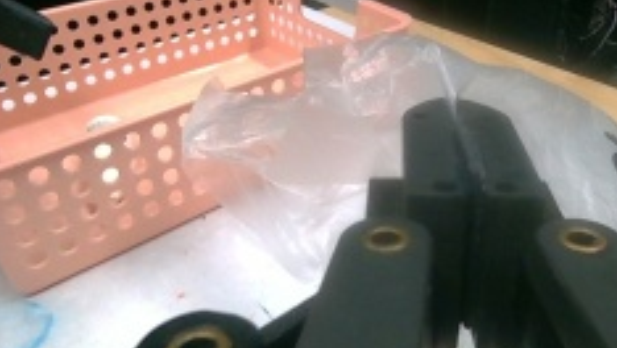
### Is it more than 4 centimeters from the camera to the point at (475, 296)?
yes

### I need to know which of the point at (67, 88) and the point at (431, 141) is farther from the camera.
the point at (67, 88)

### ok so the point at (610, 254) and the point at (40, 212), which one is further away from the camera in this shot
the point at (40, 212)

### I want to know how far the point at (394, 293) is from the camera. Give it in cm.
6.3 centimeters

